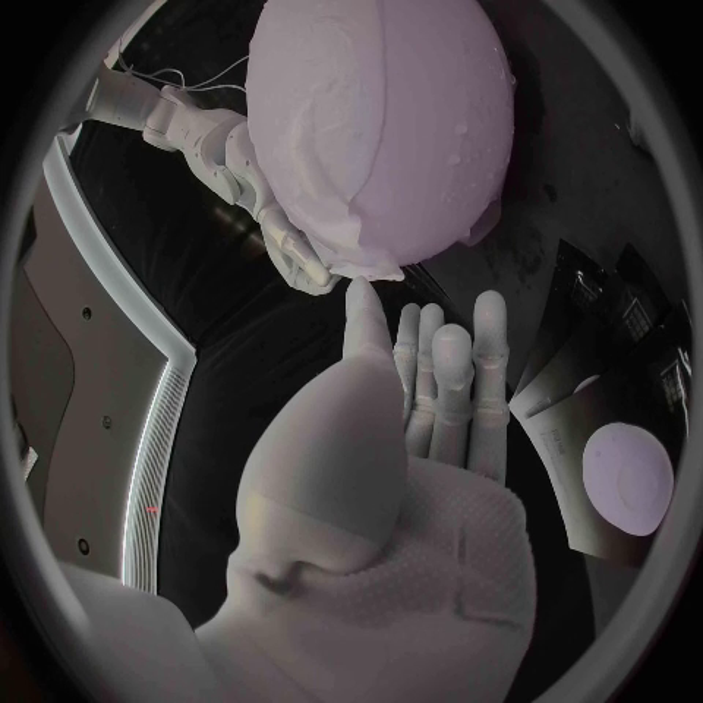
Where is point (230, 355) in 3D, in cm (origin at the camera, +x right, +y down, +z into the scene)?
(-72.7, 0.6, 103.4)

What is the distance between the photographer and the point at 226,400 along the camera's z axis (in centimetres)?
86.1

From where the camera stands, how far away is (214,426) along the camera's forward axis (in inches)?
31.91

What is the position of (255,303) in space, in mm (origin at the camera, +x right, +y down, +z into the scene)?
(-636, -256, 1169)

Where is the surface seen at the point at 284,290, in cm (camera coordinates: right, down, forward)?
(-40.0, -28.8, 107.4)

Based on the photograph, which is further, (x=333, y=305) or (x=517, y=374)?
(x=333, y=305)

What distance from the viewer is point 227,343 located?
1122 millimetres

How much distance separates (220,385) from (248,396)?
298 millimetres

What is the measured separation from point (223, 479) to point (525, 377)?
37.19 inches

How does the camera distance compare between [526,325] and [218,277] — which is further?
[218,277]

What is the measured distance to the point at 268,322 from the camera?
1.000m

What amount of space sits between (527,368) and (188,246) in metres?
1.471

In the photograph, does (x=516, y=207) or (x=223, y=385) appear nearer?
(x=516, y=207)

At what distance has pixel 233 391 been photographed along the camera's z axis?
2.835 feet

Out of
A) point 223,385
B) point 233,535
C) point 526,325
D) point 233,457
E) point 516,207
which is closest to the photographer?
point 516,207

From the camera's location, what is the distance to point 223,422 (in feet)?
2.615

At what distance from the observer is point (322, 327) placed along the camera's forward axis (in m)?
0.796

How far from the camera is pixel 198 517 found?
59.8 cm

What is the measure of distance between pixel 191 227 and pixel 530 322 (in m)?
1.403

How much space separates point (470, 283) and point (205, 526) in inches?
41.75

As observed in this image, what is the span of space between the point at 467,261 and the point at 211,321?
1.562 m

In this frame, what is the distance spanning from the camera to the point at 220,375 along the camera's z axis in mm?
989

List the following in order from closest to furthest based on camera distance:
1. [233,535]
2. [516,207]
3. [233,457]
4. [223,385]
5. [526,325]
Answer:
[516,207], [526,325], [233,535], [233,457], [223,385]
